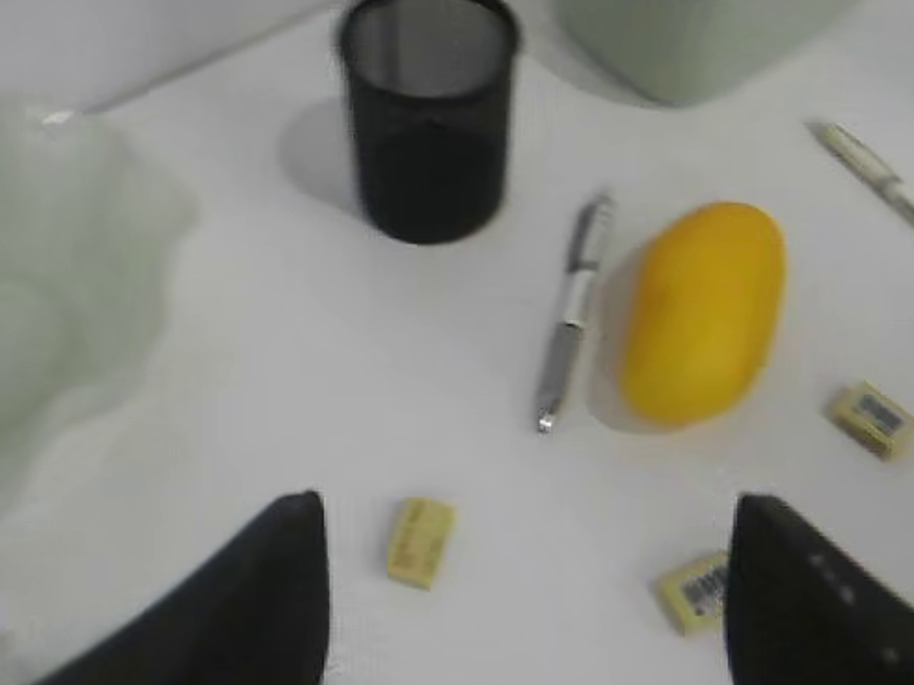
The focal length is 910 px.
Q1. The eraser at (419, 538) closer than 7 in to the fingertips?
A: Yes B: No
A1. B: No

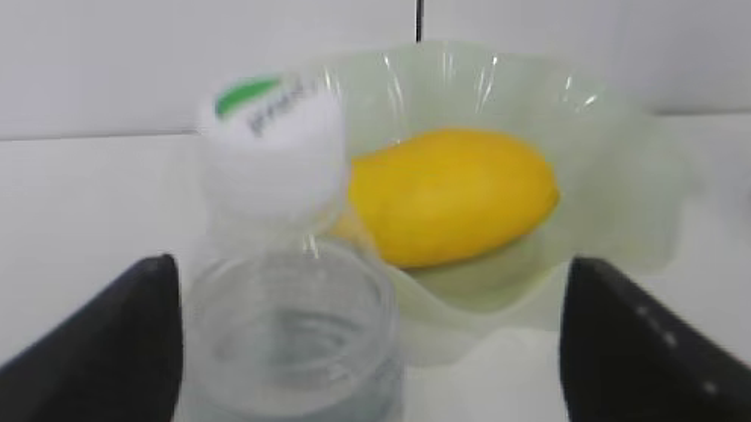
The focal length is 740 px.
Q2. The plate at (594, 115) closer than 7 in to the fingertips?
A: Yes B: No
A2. B: No

